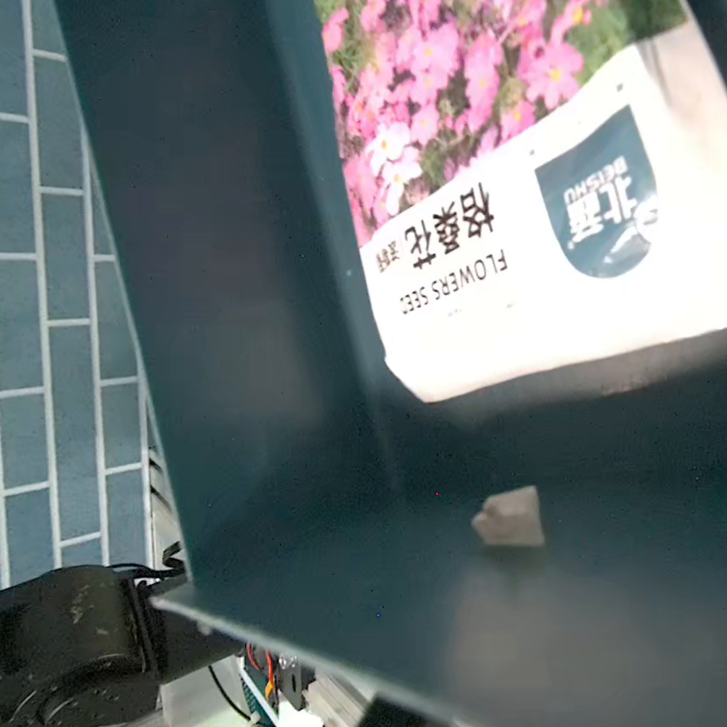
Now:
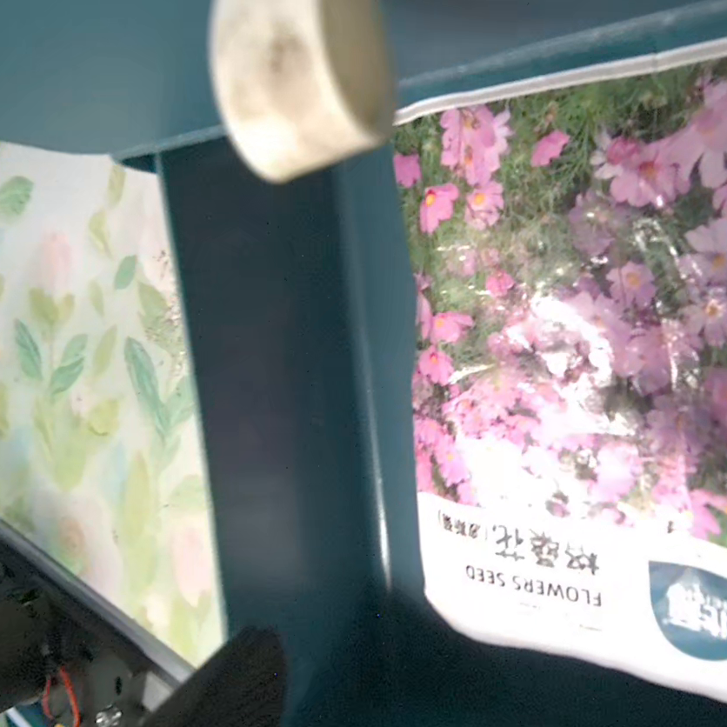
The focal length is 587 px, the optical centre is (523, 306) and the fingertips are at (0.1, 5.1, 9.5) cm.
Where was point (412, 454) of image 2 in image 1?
[350, 211]
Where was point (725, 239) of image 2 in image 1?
out of view
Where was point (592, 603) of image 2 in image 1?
[499, 268]
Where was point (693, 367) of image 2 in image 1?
out of view
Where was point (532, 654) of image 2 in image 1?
[489, 393]
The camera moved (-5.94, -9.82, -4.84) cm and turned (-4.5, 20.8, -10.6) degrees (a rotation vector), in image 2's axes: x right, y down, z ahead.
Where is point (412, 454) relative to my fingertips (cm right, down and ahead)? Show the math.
Same point in image 1: (350, 211)
Lens distortion: small
With the camera's turn undone = (350, 211) rotated by (4.5, -20.8, 10.6) degrees = (104, 79)
Disparity in y = 79 − 454 = -375 px
Pixels from centre = 79 − 306 = -227 px
Depth = (focal length × move down − pixels from centre × move ahead) ÷ disparity = (587 × (-9.82) − (-227) × (-4.84)) ÷ (-375) = (-5764.34 − 1098.68) ÷ (-375) = -6863.02 ÷ (-375) = 18.3 cm
Right of the camera ≈ -3.5 cm
Down from the camera ≈ 4.3 cm
From the fingertips = (right, down, depth) − fingertips = (-3.5, 4.3, 18.3) − (0.1, 5.1, 9.5) = (-3.6, -0.8, 8.8) cm
Between the fingers? no
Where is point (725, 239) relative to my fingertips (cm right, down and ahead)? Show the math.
Same point in image 1: out of view, so can't triangulate
Depth by eye ≈ 12.9 cm
Right of the camera = (x − centre x) × depth ÷ focal length = (725 − 523) × 12.9 ÷ 587 = 4.4 cm
Down from the camera = (y − centre y) × depth ÷ focal length = (239 − 306) × 12.9 ÷ 587 = -1.5 cm
From the fingertips = (right, down, depth) − fingertips = (4.4, -1.5, 12.9) − (0.1, 5.1, 9.5) = (4.3, -6.6, 3.4) cm
Between the fingers? no
